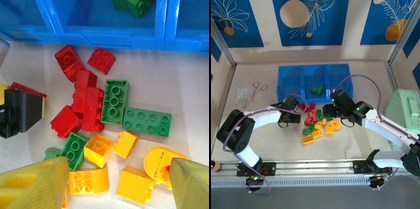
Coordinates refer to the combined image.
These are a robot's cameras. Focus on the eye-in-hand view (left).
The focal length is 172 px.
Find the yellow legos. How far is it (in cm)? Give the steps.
Location: (98, 150)
Edge pixels: (91, 162), (104, 137)
Span in the image = √((104 - 91)² + (162 - 137)²) = 28 px
True span ≈ 4.1 cm
Depth = focal length · true span / span in the image = 172 · 4.1 / 28 = 25.2 cm
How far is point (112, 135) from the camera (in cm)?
26.1
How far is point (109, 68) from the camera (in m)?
0.27
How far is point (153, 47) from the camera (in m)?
0.23
